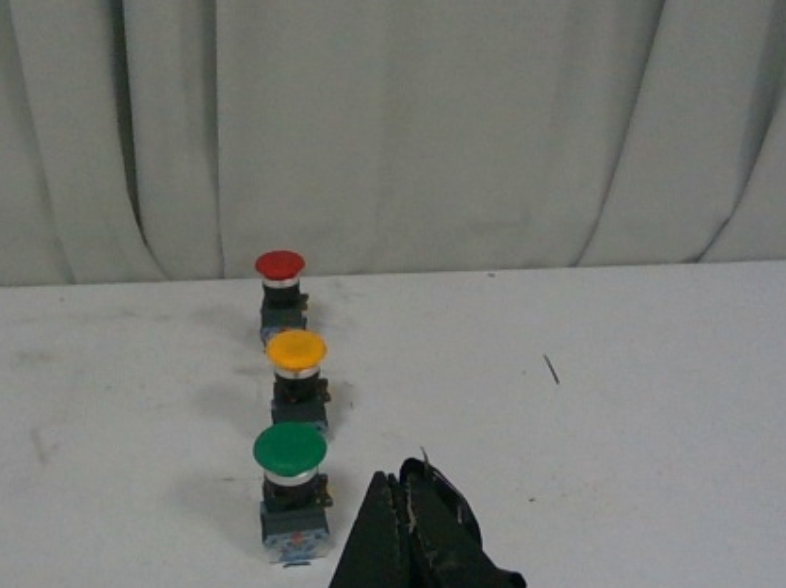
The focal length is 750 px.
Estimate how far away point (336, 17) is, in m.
0.562
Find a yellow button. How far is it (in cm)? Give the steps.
Position in the image: (294, 351)
Opposite edges: (266, 351), (325, 351)
Span in the image = 325 − 266 = 59 px
Physical span ≈ 3.7 cm
Distance = focal length × physical span ÷ span in the image = 750 × 3.7 ÷ 59 = 47.0 cm
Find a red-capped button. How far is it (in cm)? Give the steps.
Position in the image: (281, 262)
Opposite edges: (255, 265), (304, 265)
Span in the image = 304 − 255 = 49 px
Physical span ≈ 3.7 cm
Distance = focal length × physical span ÷ span in the image = 750 × 3.7 ÷ 49 = 56.6 cm
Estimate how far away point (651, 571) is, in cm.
41.1
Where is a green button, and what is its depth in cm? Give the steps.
Position in the image: (291, 449)
Opposite edges: (253, 449), (325, 449)
Span in the image = 325 − 253 = 72 px
Physical span ≈ 3.8 cm
Distance = focal length × physical span ÷ span in the image = 750 × 3.8 ÷ 72 = 39.6 cm
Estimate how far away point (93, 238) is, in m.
0.674
